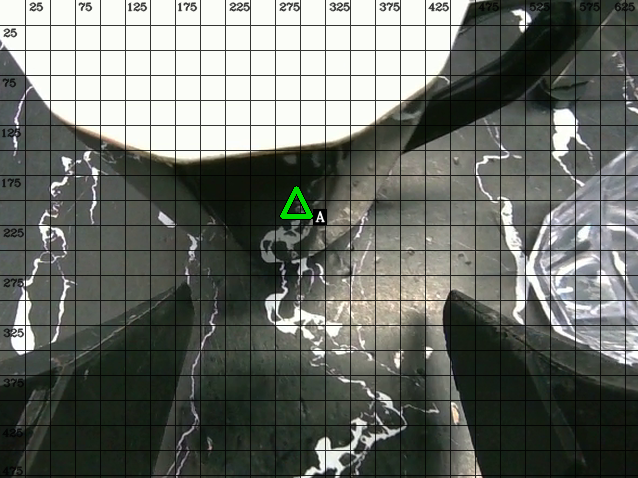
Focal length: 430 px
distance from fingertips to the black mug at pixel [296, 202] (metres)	0.068
